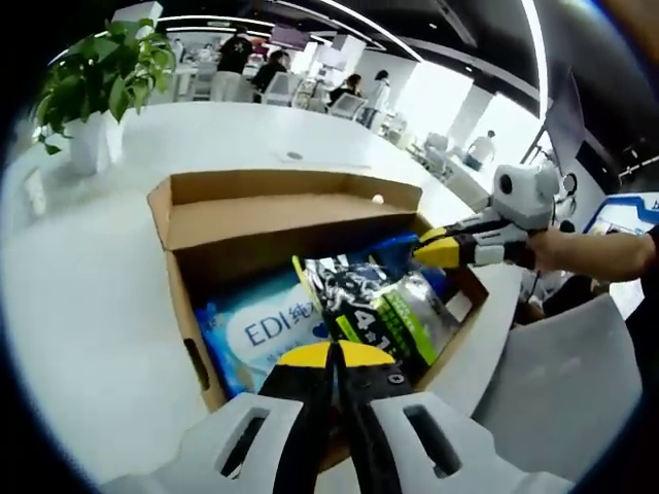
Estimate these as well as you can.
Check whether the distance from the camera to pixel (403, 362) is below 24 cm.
yes

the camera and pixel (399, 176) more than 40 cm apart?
yes

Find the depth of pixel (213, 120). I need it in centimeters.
50.8 cm

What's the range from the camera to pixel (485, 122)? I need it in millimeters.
3385 mm

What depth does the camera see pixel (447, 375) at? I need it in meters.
0.221 m

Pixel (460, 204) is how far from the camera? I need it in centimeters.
76.3 cm

